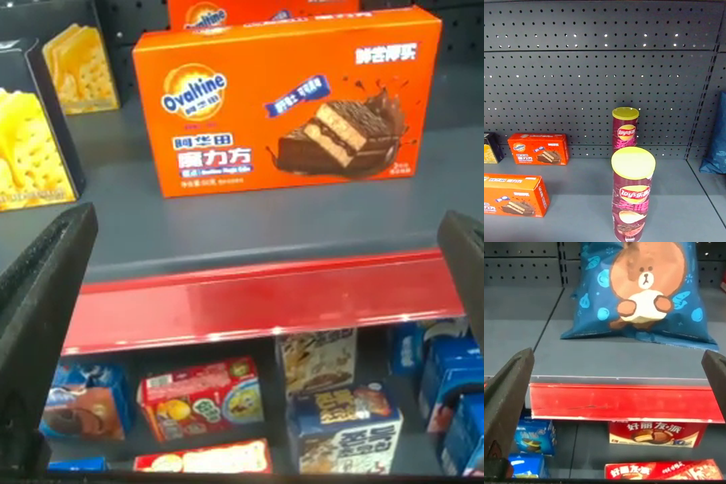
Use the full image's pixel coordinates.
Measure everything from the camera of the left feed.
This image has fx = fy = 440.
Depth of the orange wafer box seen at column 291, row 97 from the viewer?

262 millimetres.

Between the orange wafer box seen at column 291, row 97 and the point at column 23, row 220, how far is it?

190 millimetres.

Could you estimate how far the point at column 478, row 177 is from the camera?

300 millimetres.

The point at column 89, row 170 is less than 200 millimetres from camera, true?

No.

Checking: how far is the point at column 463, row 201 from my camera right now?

279 millimetres.

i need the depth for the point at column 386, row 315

249 millimetres.

